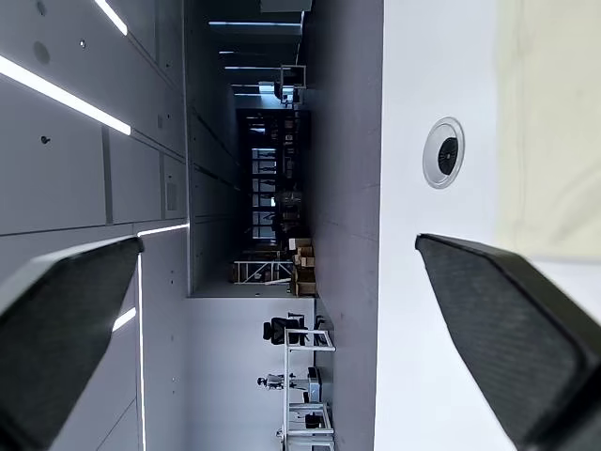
Query: How far from the camera would you say pixel <525, 141> is? Use inches.
Result: 7.5
Query: Along the viewing direction, how far away is pixel <475, 173>? Use inches.
Result: 9.6
Query: Of pixel <479, 313> and pixel <590, 413>, which is a longer way from the camera?
Result: pixel <479, 313>
Query: Pixel <475, 173> and pixel <421, 296>: distance? Use inches.
Result: 6.1
Query: Pixel <517, 191> vs pixel <392, 225>, which is nearer the lens?
Result: pixel <517, 191>
